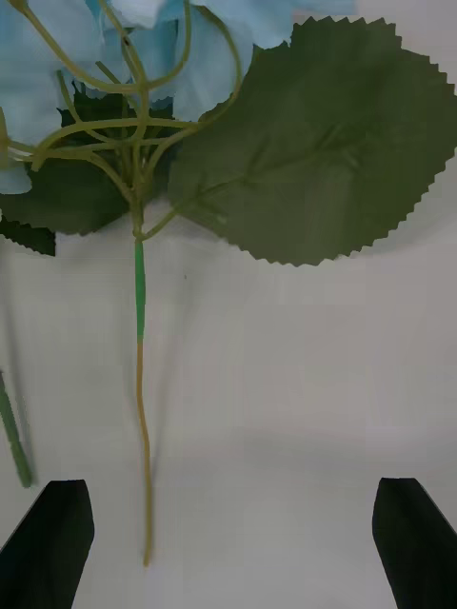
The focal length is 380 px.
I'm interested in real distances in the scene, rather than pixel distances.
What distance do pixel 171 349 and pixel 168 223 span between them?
60mm

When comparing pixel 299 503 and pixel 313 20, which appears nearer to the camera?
pixel 313 20

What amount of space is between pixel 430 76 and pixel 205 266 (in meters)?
0.112

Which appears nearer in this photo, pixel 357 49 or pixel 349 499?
pixel 357 49

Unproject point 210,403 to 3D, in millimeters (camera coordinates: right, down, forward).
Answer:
(-6, 49, 186)

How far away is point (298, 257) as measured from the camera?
0.527 feet

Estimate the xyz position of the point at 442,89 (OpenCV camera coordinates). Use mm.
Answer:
(80, -79, 135)

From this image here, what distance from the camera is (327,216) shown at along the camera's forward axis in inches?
6.06

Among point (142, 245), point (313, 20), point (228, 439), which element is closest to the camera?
point (313, 20)

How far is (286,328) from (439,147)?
9.3 centimetres

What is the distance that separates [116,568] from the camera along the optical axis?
0.748 ft

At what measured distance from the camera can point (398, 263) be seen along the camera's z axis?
6.10 inches

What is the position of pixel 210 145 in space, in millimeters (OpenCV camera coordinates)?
(-5, -63, 145)

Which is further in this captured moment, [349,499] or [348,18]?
[349,499]

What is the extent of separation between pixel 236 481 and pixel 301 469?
3.5cm

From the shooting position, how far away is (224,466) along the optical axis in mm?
195

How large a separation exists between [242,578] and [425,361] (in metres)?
0.163

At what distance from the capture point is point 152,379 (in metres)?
0.188

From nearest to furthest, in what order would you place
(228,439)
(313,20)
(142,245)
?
1. (313,20)
2. (142,245)
3. (228,439)

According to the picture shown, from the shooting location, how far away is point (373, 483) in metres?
0.185

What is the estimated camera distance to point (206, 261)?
167 millimetres

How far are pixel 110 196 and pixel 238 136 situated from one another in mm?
60

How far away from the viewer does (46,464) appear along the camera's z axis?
0.702 ft
